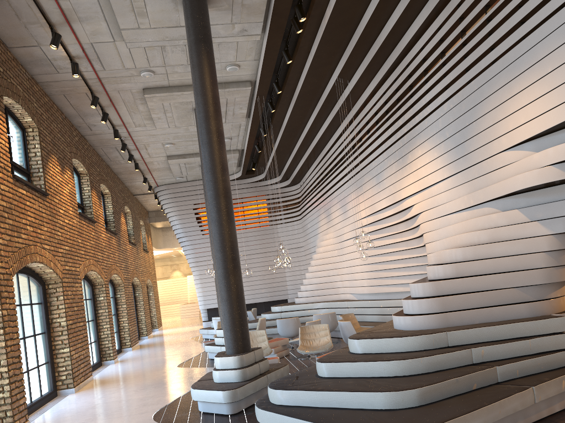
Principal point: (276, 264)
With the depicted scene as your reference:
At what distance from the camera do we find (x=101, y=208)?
46.0 feet

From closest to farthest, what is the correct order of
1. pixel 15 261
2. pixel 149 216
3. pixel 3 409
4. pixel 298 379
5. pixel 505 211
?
pixel 298 379
pixel 505 211
pixel 3 409
pixel 15 261
pixel 149 216

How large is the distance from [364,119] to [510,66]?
17.3ft

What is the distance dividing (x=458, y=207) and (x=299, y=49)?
4.49 meters

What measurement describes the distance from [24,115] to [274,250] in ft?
38.9

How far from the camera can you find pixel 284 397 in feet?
16.5

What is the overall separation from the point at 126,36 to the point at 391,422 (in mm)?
7309

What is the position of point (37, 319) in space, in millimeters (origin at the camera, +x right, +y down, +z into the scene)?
(-4447, 1035, 9028)

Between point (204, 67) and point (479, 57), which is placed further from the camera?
point (204, 67)

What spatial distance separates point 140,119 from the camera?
12208 mm

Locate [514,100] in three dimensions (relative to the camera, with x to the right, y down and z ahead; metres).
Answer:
(2.69, -1.86, 5.51)

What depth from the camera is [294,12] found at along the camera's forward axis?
8105mm

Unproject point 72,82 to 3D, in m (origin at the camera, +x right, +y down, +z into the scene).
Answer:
(-4.11, -3.64, 9.75)

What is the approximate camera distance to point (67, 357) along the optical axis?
31.2 feet

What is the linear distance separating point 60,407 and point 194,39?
251 inches

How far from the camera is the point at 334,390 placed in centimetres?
474

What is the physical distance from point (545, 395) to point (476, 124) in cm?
348

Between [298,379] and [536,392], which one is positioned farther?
[298,379]

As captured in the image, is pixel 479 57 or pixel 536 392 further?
pixel 479 57

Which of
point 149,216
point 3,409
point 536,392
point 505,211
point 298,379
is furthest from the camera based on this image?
point 149,216

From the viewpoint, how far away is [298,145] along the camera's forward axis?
1465 centimetres

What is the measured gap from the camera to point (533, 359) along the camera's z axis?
504cm

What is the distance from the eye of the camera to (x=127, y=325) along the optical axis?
16100 mm
